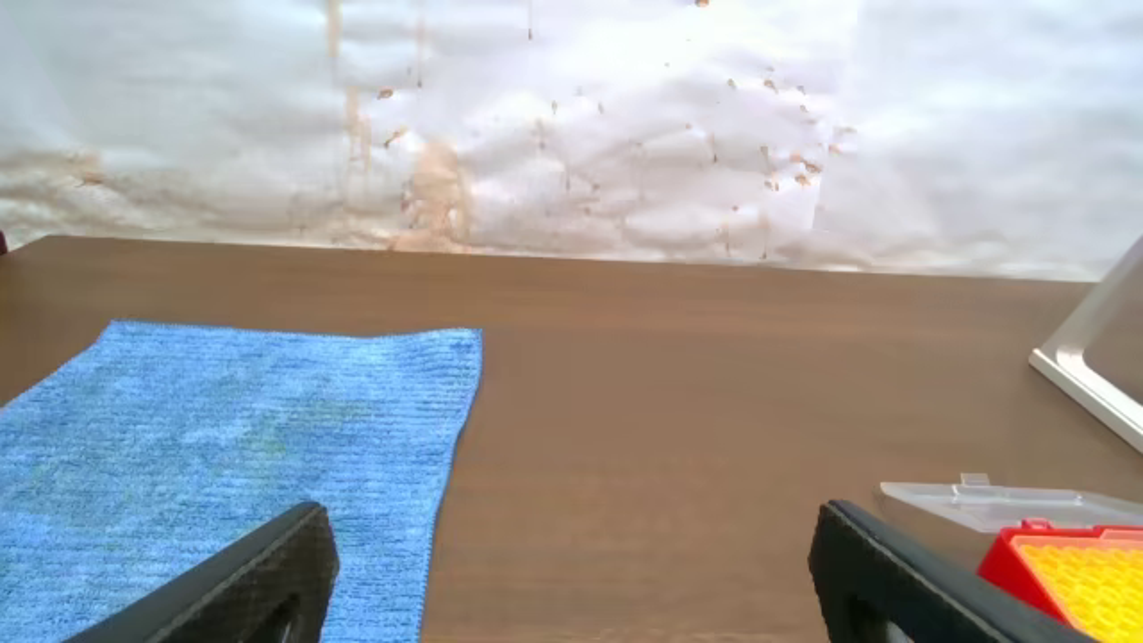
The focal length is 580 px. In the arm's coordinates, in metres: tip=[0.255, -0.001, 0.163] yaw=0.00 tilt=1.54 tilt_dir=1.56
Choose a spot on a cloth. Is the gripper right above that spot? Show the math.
Cloth: pixel (213, 445)
Where the gripper would land: below the image
Offset right in the image ≈ -0.211 m
Offset up in the image ≈ 0.187 m
Image right, in the arm's axes = (cos(yaw), sin(yaw)) = (cos(0.00), sin(0.00)) = (1.000, 0.000)
Image up, in the arm's axes = (-sin(yaw), cos(yaw)) = (0.000, 1.000)
Move = offset right × image right + offset up × image up = -0.211 × (1.000, 0.000) + 0.187 × (0.000, 1.000) = (-0.211, 0.187) m
Goal = tip + move = (0.255, -0.001) + (-0.211, 0.187) = (0.044, 0.186) m
Length of the move = √((-0.211)² + 0.187²) = 0.282 m
Lined up (within 0.02 m)? 0.282 ≥ 0.02, so no
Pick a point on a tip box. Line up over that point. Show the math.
Tip box: pixel (1072, 570)
Where the gripper would land: below the image
Offset right in the image ≈ 0.209 m
Offset up in the image ≈ 0.101 m
Image right, in the arm's axes = (cos(yaw), sin(yaw)) = (cos(0.00), sin(0.00)) = (1.000, 0.000)
Image up, in the arm's axes = (-sin(yaw), cos(yaw)) = (0.000, 1.000)
Move = offset right × image right + offset up × image up = 0.209 × (1.000, 0.000) + 0.101 × (0.000, 1.000) = (0.209, 0.101) m
Goal = tip + move = (0.255, -0.001) + (0.209, 0.101) = (0.464, 0.100) m
Length of the move = √(0.209² + 0.101²) = 0.232 m
Lined up before the move (within 0.02 m)? 0.232 ≥ 0.02, so no
